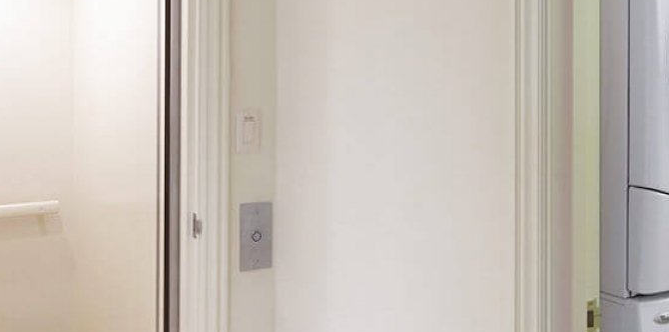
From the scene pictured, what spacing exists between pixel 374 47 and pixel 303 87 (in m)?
0.36

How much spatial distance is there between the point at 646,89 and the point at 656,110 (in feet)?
0.15

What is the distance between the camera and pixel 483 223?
139 centimetres

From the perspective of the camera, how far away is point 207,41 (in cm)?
203

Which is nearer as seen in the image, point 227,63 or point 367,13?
point 367,13

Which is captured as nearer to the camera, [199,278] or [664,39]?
[664,39]

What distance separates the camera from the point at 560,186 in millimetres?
1279

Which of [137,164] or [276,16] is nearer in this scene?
[276,16]

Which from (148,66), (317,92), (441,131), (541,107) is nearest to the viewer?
(541,107)

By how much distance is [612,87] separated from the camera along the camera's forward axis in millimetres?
1585

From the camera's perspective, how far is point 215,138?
2.06 metres

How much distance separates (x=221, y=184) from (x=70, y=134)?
172cm

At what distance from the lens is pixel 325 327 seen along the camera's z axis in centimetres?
194

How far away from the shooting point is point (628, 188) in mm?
1575

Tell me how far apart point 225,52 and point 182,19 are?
0.17m

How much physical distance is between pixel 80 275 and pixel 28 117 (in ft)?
2.46

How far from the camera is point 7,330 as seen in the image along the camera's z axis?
11.3ft

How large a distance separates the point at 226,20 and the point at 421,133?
760 millimetres

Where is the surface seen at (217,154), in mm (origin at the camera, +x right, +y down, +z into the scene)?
(-317, -33, 2065)

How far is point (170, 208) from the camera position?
222cm

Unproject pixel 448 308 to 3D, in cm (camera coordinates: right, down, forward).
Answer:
(22, 28, 149)

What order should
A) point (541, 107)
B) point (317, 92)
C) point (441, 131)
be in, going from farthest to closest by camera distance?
point (317, 92) > point (441, 131) > point (541, 107)

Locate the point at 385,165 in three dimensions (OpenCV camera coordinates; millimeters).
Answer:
(115, -3, 1671)
